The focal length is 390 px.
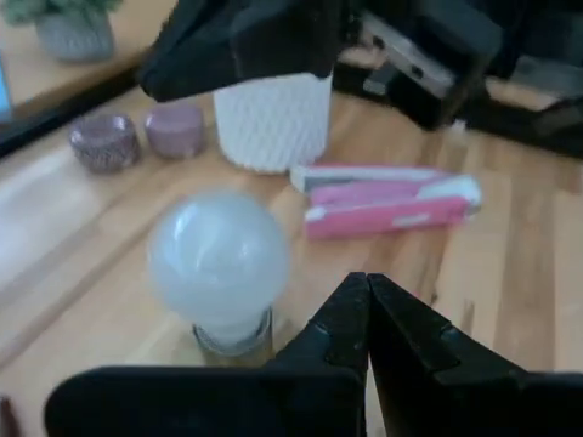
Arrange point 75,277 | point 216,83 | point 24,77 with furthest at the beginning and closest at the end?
point 24,77 → point 75,277 → point 216,83

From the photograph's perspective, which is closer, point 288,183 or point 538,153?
point 288,183

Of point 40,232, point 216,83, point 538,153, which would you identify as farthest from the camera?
point 538,153

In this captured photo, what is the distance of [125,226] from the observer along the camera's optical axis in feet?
1.167

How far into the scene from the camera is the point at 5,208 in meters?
0.369

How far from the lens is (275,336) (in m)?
0.281

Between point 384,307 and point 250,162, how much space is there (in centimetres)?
34.0

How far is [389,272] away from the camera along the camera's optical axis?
1.069 ft

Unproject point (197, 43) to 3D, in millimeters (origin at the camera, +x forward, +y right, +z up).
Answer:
(145, -34, 64)

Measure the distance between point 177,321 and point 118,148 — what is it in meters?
0.195

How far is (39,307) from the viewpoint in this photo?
29.5 centimetres

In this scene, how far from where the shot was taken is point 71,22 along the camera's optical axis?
0.526 meters

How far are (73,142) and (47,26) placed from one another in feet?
0.832

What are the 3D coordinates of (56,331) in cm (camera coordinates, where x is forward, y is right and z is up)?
(28.1, -16.2, -7.9)

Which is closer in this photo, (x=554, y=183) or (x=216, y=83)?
(x=216, y=83)

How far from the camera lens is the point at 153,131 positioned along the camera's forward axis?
0.407 metres

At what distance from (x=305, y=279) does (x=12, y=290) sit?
0.220m

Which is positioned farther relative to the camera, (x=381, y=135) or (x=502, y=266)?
(x=381, y=135)

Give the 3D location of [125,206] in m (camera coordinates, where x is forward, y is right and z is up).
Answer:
(0.374, -0.153, 0.011)

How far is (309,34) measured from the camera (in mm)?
160

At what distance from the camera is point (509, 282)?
0.321 metres

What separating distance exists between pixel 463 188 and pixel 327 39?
0.244 m

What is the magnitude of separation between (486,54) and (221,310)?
6.08 inches
